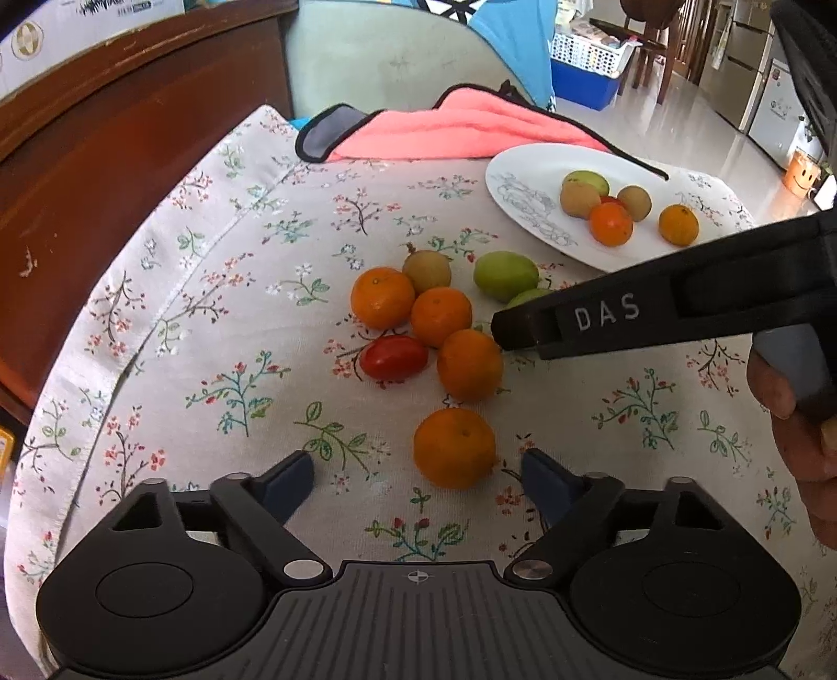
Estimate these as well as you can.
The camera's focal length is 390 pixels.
To stack the brown fruit seen at x=579, y=196 on top of the red tomato seen at x=393, y=357, which way across the picture must the brown fruit seen at x=579, y=196 be moved, left or right?
left
Is it untrue that the brown fruit seen at x=579, y=196 is not right of the red tomato seen at x=393, y=357?
yes
In pixel coordinates where y counts downward from the top row, which of the red tomato seen at x=393, y=357 or the brown fruit seen at x=579, y=196 has the smaller y value?
the brown fruit
